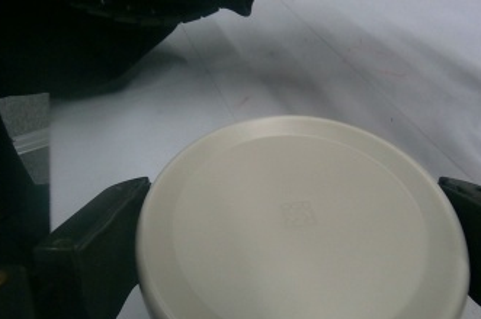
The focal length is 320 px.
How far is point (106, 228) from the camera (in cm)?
6.8
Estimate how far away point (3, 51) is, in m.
0.185
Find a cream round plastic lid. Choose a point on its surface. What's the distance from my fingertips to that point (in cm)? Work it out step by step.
Where the fingertips would meet: pixel (287, 192), depth ≈ 11.2 cm
Cream round plastic lid: pixel (302, 232), depth ≈ 7.4 cm
Ahead = object depth - fingertip depth = 7.4 - 11.2 = -3.8 cm
Right of the fingertips ≈ 0.1 cm
Down from the fingertips ≈ 0.7 cm
Distance = sqrt(ahead^2 + right^2 + down^2) = sqrt((-3.8)^2 + 0.1^2 + 0.7^2) = 3.9 cm
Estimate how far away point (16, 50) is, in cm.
18.6
